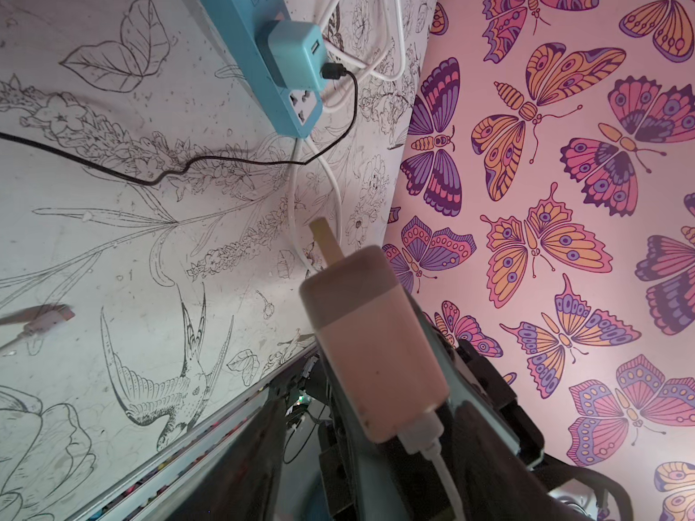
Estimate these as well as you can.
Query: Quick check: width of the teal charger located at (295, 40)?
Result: 5.0 centimeters
